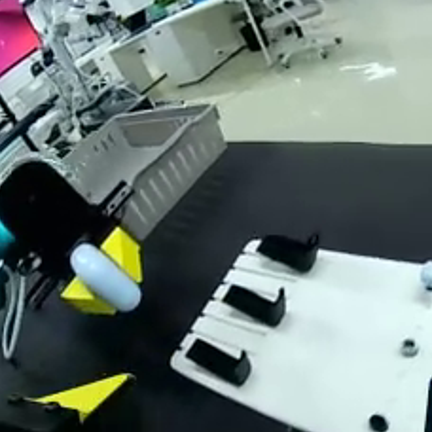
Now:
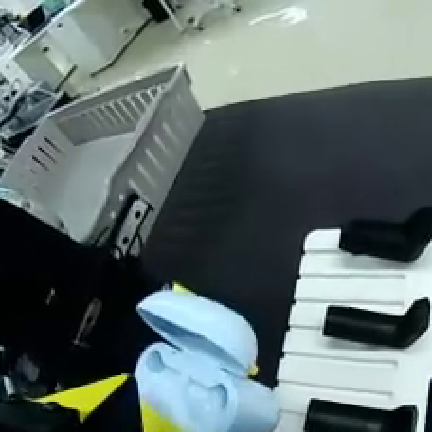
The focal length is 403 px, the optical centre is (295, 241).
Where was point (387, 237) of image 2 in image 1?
[292, 252]
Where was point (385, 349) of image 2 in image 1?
[262, 325]
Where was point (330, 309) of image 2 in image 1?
[232, 288]
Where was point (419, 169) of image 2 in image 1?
[346, 211]
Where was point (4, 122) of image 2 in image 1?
[87, 109]
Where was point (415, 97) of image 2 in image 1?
[373, 157]
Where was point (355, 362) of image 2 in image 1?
[239, 328]
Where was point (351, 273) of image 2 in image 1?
[264, 272]
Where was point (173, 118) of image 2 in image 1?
[197, 142]
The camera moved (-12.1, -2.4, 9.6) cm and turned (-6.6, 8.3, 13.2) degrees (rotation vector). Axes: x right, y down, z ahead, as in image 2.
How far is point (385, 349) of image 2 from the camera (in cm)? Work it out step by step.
Match in image 1: (262, 325)
Lens distortion: too large to triangulate
Depth ~ 24.0 cm
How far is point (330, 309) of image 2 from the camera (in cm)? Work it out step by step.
Match in image 1: (232, 288)
Lens distortion: small
Corrected for the turn = (232, 288) rotated by (6.6, -8.3, -13.2) degrees = (179, 263)
Parallax in x = 179 - 330 = -151 px
Pixels from centre = 179 - 295 = -116 px
Depth = (focal length * move right - pixels from centre * move ahead) / parallax = (403 * (-12.1) - (-116) * 9.6) / (-151) = (-4876.3 - (-1113.6)) / (-151) = -3762.7 / (-151) = 24.9 cm
